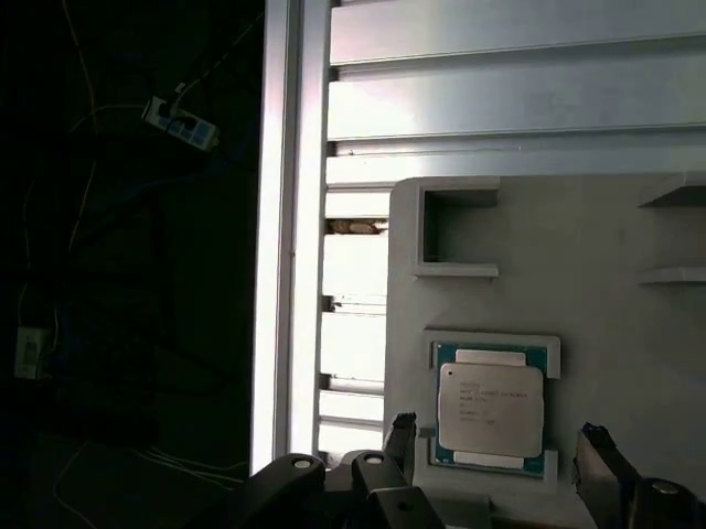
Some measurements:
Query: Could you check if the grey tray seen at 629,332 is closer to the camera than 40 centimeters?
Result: Yes.
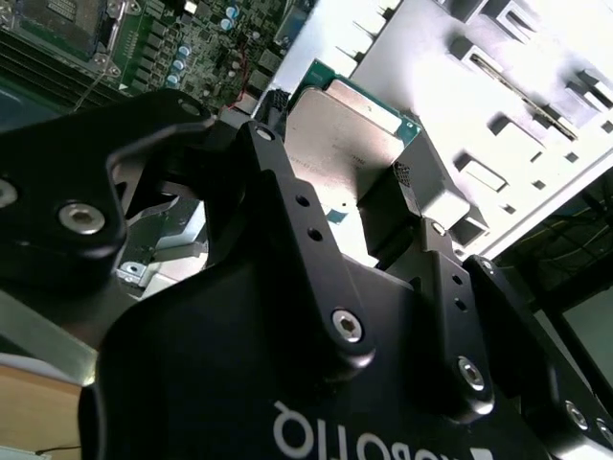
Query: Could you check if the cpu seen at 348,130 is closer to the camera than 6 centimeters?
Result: No.
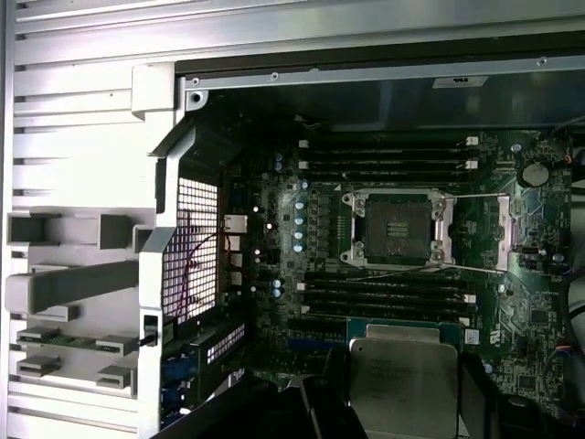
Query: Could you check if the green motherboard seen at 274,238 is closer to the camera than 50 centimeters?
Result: Yes.
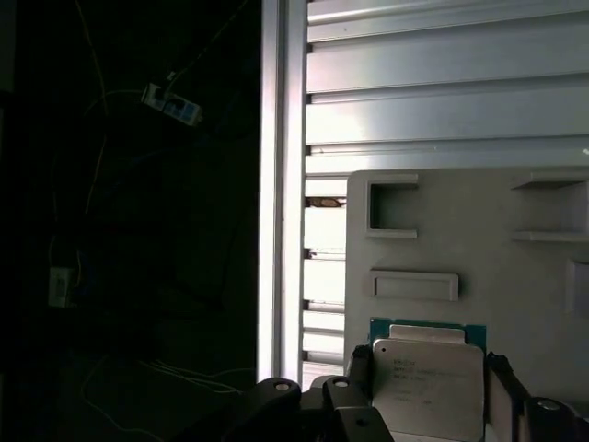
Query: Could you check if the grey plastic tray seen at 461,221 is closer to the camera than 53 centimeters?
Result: Yes.
